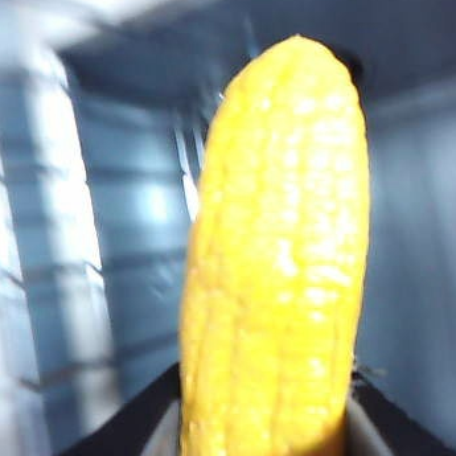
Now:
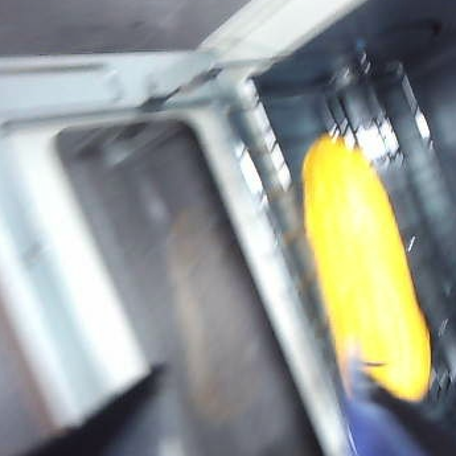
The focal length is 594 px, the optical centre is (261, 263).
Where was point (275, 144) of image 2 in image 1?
[78, 172]
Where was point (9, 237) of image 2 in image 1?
out of view
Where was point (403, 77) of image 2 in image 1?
hidden
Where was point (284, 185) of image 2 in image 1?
[81, 256]
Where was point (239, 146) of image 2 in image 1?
[2, 162]
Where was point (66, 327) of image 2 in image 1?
out of view
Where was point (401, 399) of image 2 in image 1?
on the gripper
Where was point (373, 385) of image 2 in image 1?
on the gripper
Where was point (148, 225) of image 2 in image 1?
out of view
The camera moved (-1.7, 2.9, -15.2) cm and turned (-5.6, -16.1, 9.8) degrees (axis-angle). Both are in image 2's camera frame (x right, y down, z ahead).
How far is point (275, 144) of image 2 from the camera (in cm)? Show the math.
Match in image 1: (78, 172)
Lens distortion: small
With the camera's turn undone = (78, 172) rotated by (5.6, 16.1, -9.8) degrees = (231, 135)
Shift in x = 231 − 275 = -44 px
Pixels from centre = 231 − 261 = -30 px
Depth = (focal length × move right − pixels from centre × move ahead) ÷ shift = (594 × (-1.7) − (-30) × (-15.2)) ÷ (-44) = (-1009.8 − 456) ÷ (-44) = -1465.8 ÷ (-44) = 33.3 cm
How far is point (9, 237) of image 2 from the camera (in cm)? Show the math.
Match in image 1: out of view, so can't triangulate
Depth ≈ 22.6 cm
